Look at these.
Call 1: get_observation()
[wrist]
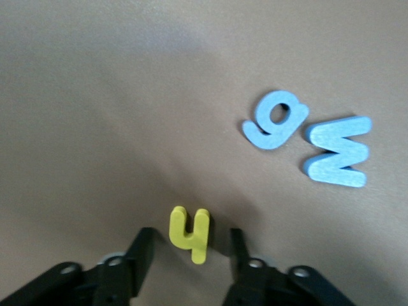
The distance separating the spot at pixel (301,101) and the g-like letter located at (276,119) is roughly 1.6 cm.
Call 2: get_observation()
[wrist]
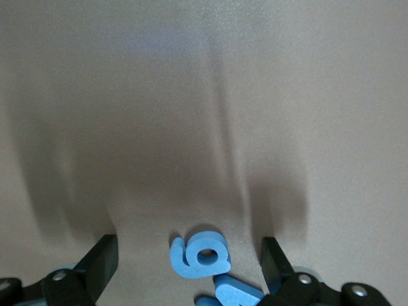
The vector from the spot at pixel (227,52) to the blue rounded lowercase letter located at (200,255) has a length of 11.3 cm.
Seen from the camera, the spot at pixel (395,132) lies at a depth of 12.9 cm.
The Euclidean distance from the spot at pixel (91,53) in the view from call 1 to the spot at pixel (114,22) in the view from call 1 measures 2.1 cm.
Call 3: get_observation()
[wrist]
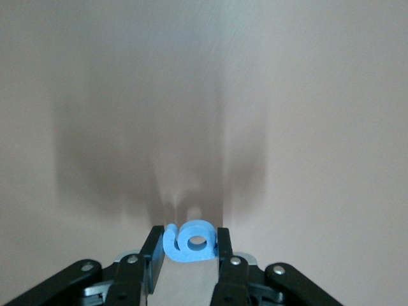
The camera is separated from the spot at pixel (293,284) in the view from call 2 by 10.1 cm.
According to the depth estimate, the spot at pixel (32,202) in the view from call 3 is 16.4 cm from the camera.
